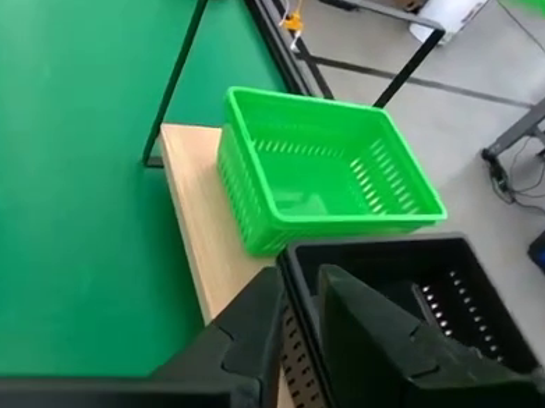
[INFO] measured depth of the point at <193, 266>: 28.6 centimetres.
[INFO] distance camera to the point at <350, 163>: 38.6 centimetres.
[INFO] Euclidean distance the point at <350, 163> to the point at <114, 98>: 21.7 centimetres.
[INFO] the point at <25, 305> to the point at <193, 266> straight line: 10.2 centimetres.
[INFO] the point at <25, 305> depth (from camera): 26.4 centimetres.
